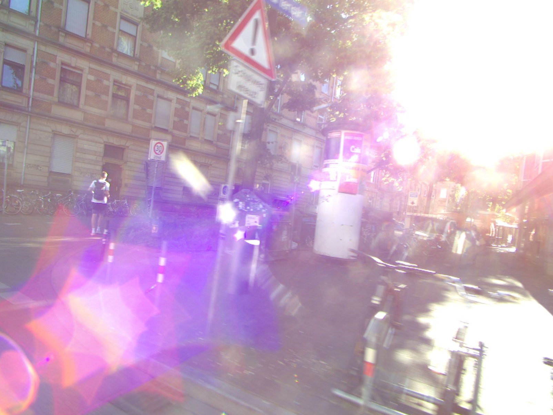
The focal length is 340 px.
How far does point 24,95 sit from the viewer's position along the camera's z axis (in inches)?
673

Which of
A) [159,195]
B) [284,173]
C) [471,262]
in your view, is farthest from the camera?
[284,173]

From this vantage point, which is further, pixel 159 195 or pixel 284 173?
pixel 284 173

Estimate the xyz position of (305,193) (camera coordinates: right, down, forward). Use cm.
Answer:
(279, -133, 3329)

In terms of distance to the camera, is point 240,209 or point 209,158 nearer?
point 240,209

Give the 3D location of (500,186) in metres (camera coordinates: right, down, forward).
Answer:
(22.19, -2.01, 34.56)

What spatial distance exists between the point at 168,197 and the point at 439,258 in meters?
16.8

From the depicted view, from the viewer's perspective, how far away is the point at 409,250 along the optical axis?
14.4m

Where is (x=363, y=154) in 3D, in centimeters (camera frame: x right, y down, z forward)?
(254, -150, 1010)

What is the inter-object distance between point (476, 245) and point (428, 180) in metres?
11.3

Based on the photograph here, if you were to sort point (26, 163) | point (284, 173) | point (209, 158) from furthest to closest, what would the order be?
point (284, 173) → point (209, 158) → point (26, 163)

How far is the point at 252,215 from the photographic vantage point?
899 cm

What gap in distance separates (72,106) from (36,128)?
7.47 ft

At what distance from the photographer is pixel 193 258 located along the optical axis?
28.1 feet

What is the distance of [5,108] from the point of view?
54.3 feet

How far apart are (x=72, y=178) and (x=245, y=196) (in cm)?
1473

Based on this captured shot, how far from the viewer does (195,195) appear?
2481 cm

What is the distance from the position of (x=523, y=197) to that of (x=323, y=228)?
11341mm

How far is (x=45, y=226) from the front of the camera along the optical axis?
11263 mm

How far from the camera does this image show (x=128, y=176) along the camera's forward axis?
2116cm

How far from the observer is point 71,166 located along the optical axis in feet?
62.9

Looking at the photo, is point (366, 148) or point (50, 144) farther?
point (50, 144)

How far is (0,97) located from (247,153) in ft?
45.2
